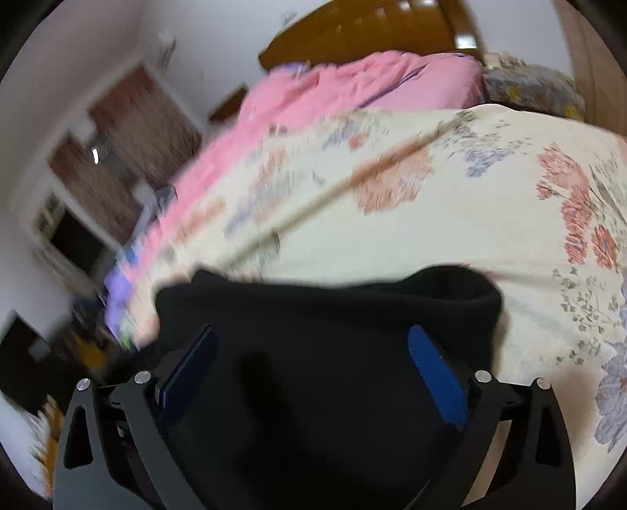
[request] Does the point at (284,117) lie farther from the camera than the point at (271,333)? Return a boolean.
[reply] true
[request] Estimate the true distance between the point at (269,127) and the point at (284,117).
[reply] 24.5 cm
[request] Is it the case that the point at (419,305) lies farther from the camera than the point at (269,127)? Return a boolean.
[reply] false
[request] What's the length of the vector from the point at (455,332) to the point at (521,285)?
[reply] 6.4 cm
[request] From the camera's point of view, which is nearer: the point at (455,332) or the point at (266,85)?
[reply] the point at (455,332)
[request] i need the depth for the point at (521,285)
[reply] 10.9 cm
[request] Any idea how far the point at (266,85) is from the point at (271,333)?
[reply] 174.6 cm
